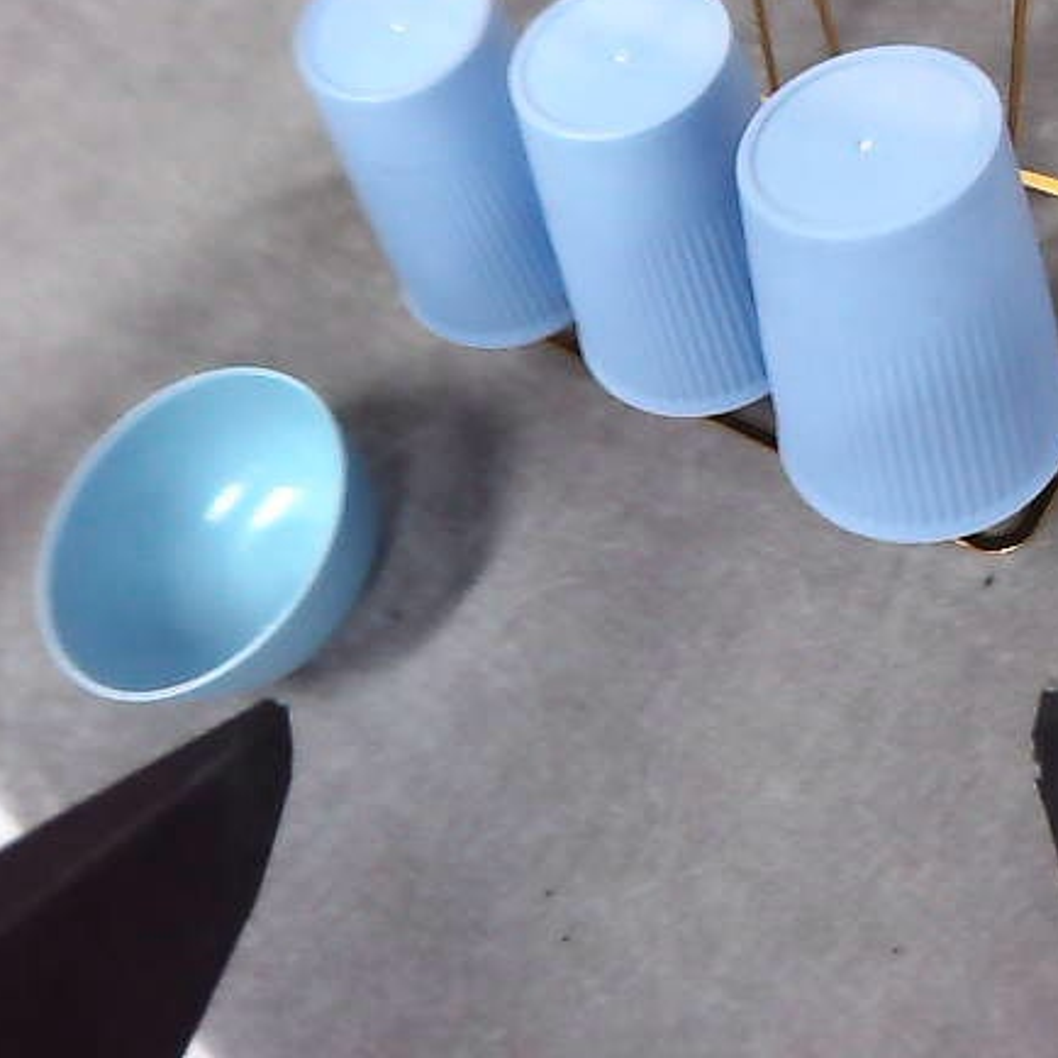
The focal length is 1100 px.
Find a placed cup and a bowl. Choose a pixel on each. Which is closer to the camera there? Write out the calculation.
Placed cup: at (630, 81), depth ≈ 26.3 cm
Bowl: at (213, 527), depth ≈ 42.2 cm
Compare the depths: 26.3 < 42.2
Closer to the camera: placed cup
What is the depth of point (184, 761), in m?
0.105
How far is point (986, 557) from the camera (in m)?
0.334
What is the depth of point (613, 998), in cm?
31.7
